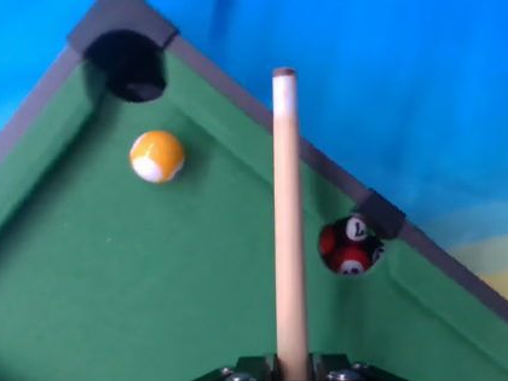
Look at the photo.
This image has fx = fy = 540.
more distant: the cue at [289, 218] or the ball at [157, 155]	the ball
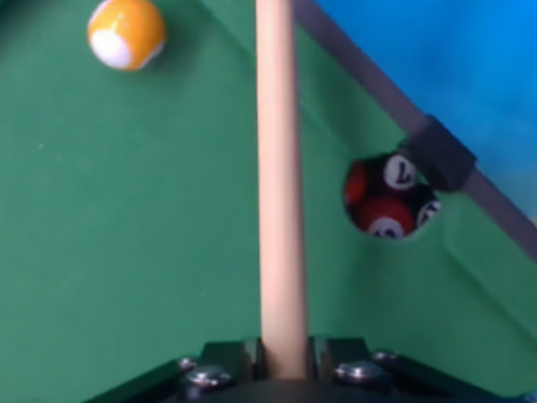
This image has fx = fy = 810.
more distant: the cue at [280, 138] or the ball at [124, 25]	the ball
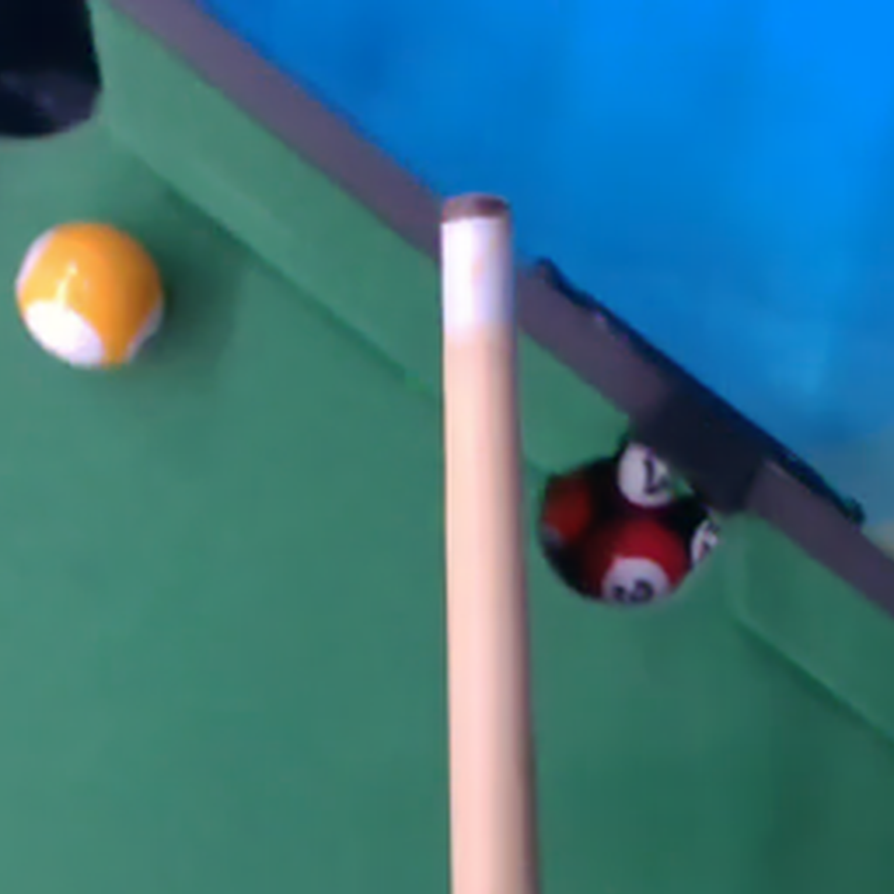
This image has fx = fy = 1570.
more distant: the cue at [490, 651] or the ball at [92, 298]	the ball
